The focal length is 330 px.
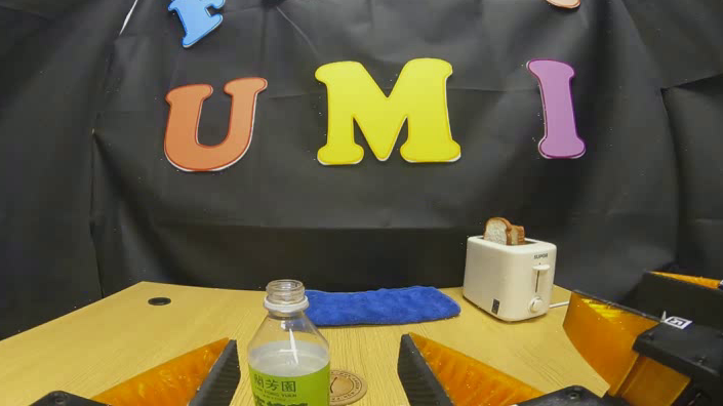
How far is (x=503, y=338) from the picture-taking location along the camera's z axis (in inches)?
18.53

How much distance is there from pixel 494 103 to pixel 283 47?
0.575m

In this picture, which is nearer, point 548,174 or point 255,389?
point 255,389

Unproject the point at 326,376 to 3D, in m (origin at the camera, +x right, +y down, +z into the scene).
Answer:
(-0.020, 0.132, 0.190)

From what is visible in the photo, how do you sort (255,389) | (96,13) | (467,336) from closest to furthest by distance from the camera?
(255,389)
(467,336)
(96,13)

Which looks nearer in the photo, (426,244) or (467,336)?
(467,336)

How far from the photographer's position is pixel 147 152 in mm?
747

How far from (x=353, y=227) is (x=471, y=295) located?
31.4 centimetres

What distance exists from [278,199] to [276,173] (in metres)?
0.069

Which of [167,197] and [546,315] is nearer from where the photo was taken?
[546,315]

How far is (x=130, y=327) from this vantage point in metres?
0.427

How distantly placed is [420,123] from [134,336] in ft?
2.520

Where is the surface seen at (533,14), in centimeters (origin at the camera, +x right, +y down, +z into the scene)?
(55.3, -64.5, 74.3)

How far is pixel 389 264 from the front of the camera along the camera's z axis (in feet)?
2.442

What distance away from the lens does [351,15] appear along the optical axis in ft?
2.538

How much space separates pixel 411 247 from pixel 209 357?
658 millimetres

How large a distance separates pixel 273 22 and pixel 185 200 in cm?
62.6

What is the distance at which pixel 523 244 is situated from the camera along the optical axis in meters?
0.547

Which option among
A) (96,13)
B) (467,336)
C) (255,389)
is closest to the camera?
(255,389)

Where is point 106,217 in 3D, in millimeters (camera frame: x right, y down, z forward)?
(-705, 45, 710)

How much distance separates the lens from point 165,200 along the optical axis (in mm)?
736

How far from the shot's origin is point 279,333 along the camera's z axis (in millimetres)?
184

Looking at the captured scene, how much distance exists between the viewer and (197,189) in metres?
0.742
